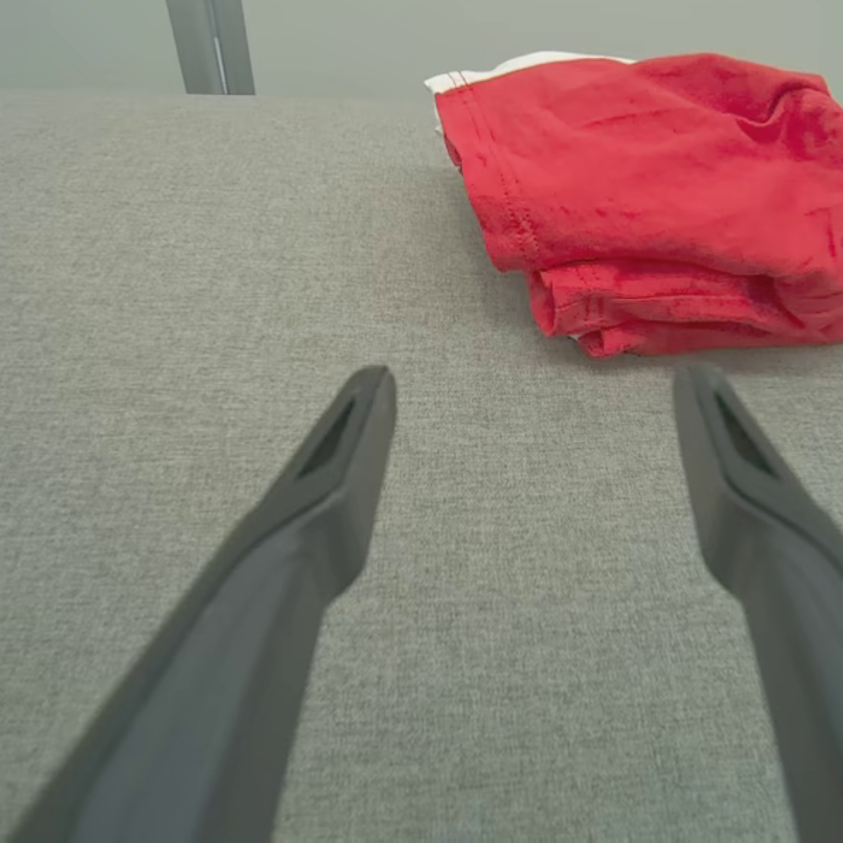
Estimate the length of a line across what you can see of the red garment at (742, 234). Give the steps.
Real size ~ 11.6 cm
Endpoints: (732, 59), (749, 345)
Apparent size = sqrt((749 - 732)**2 + (345 - 59)**2) = 287 px
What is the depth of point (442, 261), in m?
0.294
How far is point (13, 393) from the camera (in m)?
0.220
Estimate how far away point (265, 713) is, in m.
0.065
